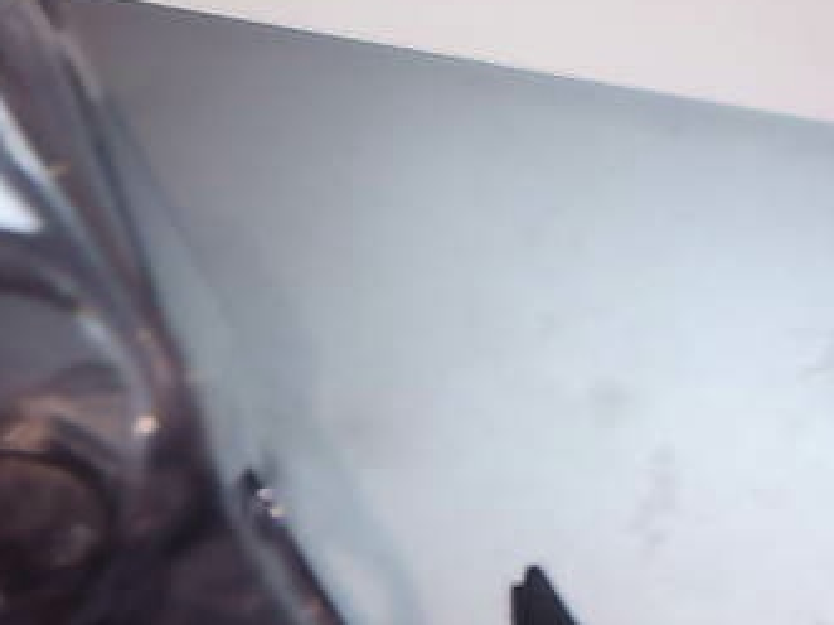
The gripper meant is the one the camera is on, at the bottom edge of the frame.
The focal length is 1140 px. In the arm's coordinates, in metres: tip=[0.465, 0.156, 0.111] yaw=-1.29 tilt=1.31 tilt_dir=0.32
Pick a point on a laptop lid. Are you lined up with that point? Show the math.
Laptop lid: pixel (762, 321)
Where the gripper would land if lowered straight down: below the picture
Gap right in the picture ≈ 0.048 m
Gap up in the picture ≈ 0.064 m
Picture right, in the arm's axes = (cos(yaw), sin(yaw)) = (cos(-1.29), sin(-1.29)) = (0.277, -0.961)
Picture up, in the arm's axes = (-sin(yaw), cos(yaw)) = (0.961, 0.277)
Move = gap right × picture right + gap up × picture up = 0.048 × (0.277, -0.961) + 0.064 × (0.961, 0.277) = (0.075, -0.028) m
Goal = tip + move = (0.465, 0.156) + (0.075, -0.028) = (0.540, 0.128) m
Length of the move = √(0.075² + (-0.028)²) = 0.080 m
Lined up (within 0.02 m)? 0.080 ≥ 0.02, so no
